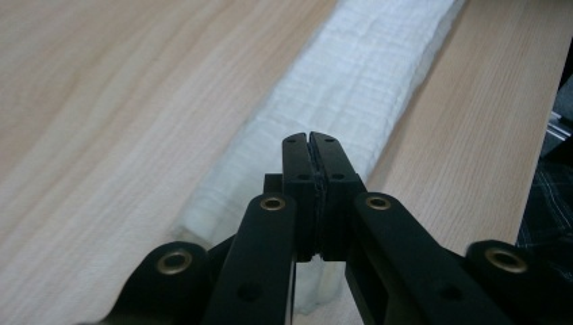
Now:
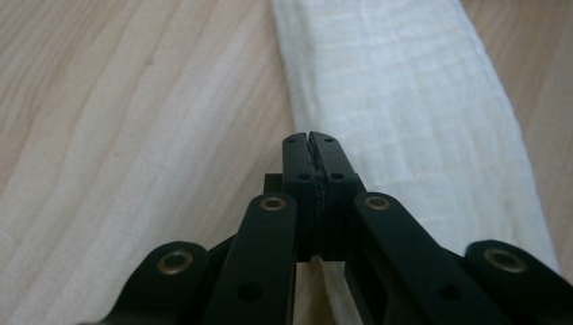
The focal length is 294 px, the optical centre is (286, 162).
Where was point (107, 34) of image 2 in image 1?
[132, 40]
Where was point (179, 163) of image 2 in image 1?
[166, 119]
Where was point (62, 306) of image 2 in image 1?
[74, 197]
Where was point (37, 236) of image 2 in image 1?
[65, 154]
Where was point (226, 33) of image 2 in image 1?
[210, 46]
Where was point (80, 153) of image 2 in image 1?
[102, 108]
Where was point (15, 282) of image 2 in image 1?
[46, 180]
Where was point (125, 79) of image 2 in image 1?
[139, 67]
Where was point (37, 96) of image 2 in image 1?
[80, 72]
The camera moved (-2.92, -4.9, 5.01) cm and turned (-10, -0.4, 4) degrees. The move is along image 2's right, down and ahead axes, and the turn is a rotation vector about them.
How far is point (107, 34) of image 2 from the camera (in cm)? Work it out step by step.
Same point in image 1: (132, 40)
Lens distortion: small
Corrected for the turn = (132, 40) rotated by (10, 0.4, -4) degrees = (110, -12)
Parallax in y = -12 - 34 = -46 px
Pixels from centre = -12 - 162 = -174 px
Depth = (focal length * move down - pixels from centre * move ahead) / parallax = (294 * (-4.9) - (-174) * 5.01) / (-46) = (-1440.6 - (-871.74)) / (-46) = -568.86 / (-46) = 12.4 cm
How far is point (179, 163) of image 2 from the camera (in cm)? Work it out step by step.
Same point in image 1: (166, 119)
Lens distortion: small
Corrected for the turn = (166, 119) rotated by (10, 0.4, -4) degrees = (159, 74)
Parallax in y = 74 - 163 = -89 px
Pixels from centre = 74 - 162 = -88 px
Depth = (focal length * move down - pixels from centre * move ahead) / parallax = (294 * (-4.9) - (-88) * 5.01) / (-89) = (-1440.6 - (-440.88)) / (-89) = -999.72 / (-89) = 11.2 cm
